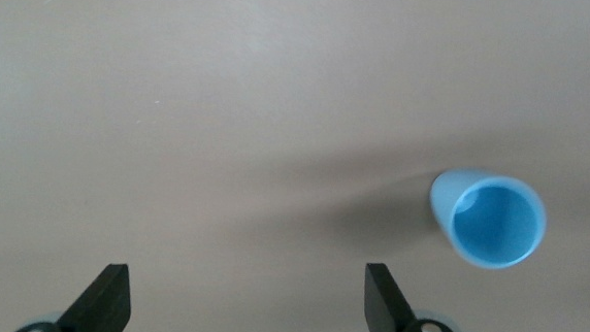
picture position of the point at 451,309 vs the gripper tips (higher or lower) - lower
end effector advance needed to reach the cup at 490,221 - 253 millimeters
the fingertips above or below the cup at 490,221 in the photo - below
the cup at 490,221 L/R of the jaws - right
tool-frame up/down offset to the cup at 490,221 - down 67 millimeters
